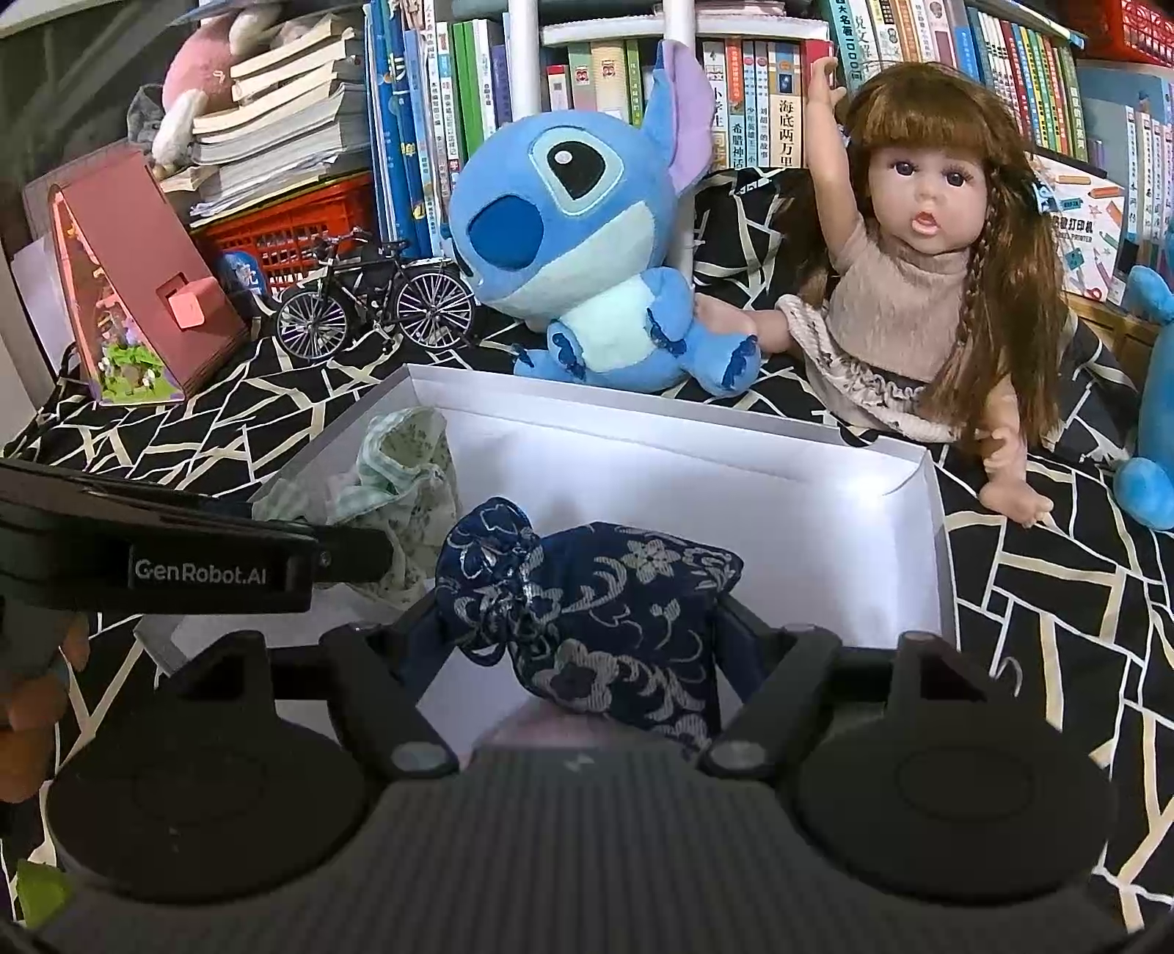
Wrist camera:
The width of the dark blue brocade drawstring bag is 76 millimeters.
From where the picture was taken, the shallow white box is about 233 millimeters away.
